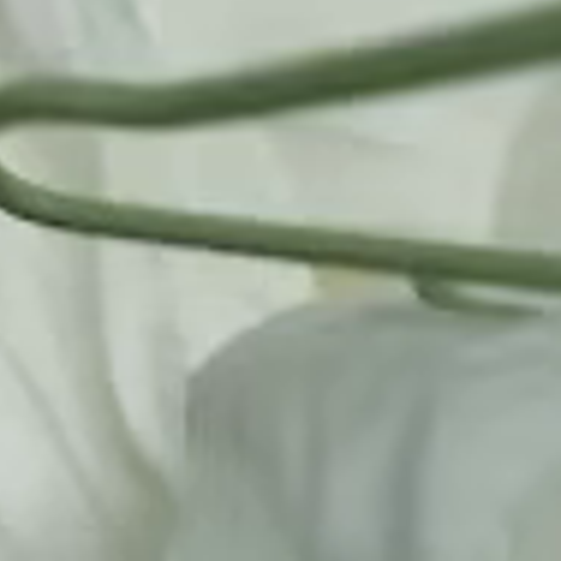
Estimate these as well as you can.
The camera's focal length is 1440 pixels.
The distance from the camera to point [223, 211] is 30 centimetres.
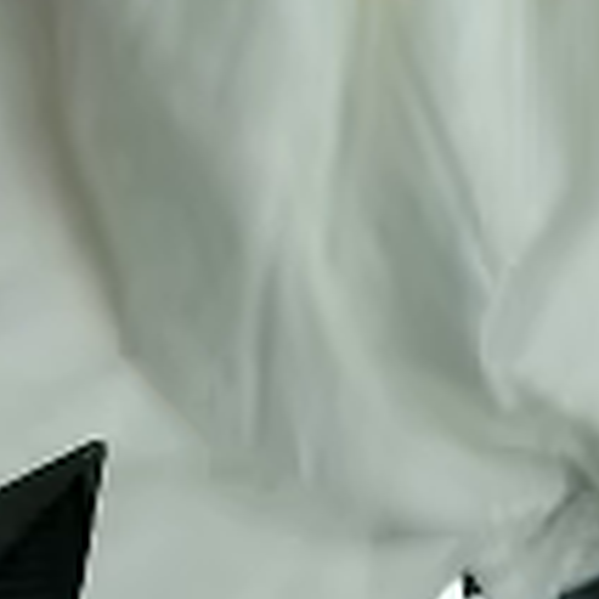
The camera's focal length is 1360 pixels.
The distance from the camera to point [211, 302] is 32 centimetres.
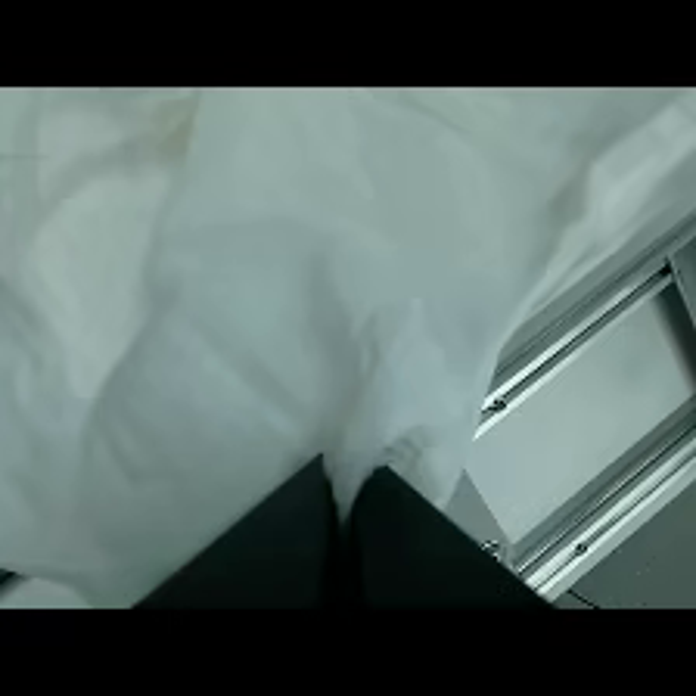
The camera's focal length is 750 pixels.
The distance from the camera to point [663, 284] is 46 centimetres.
